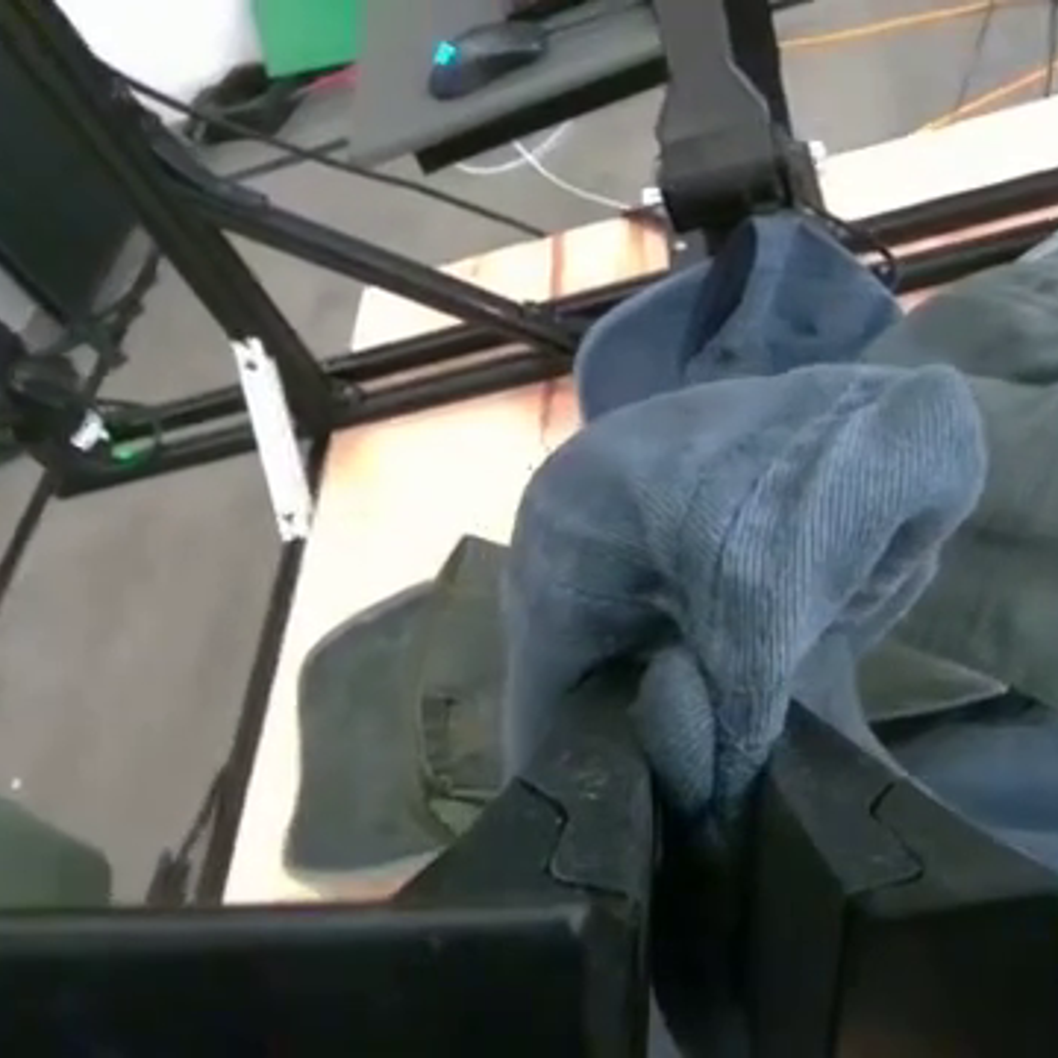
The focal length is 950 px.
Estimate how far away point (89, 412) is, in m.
0.840
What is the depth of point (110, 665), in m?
1.986
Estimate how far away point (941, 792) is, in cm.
28.0
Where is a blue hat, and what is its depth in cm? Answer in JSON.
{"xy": [777, 307], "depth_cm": 63.3}
